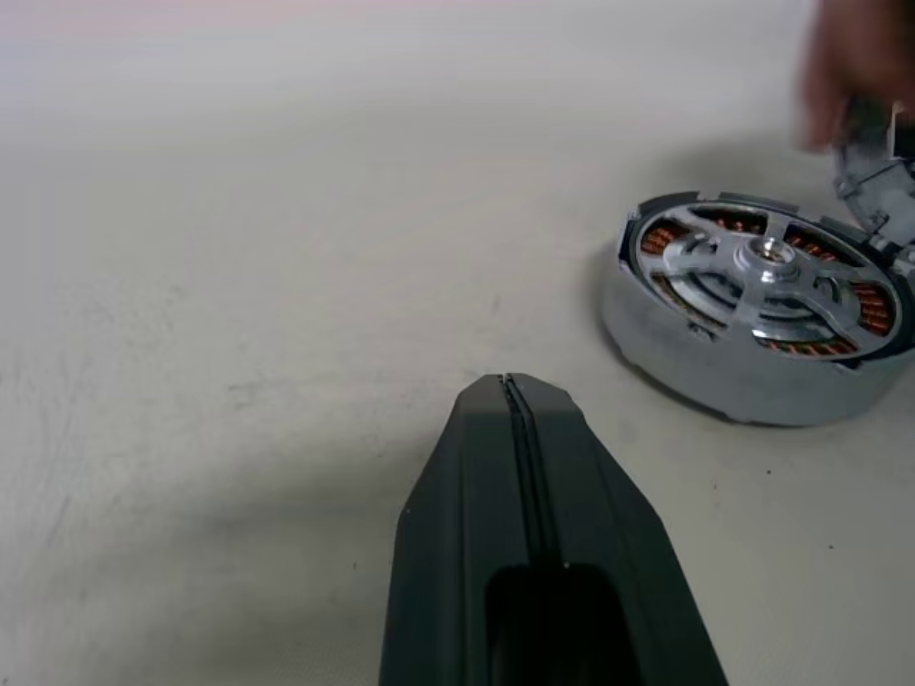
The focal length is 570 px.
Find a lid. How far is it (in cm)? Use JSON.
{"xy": [875, 185], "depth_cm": 18.4}
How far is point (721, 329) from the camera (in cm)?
15.5
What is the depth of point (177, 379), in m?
0.160
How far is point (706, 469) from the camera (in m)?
0.148
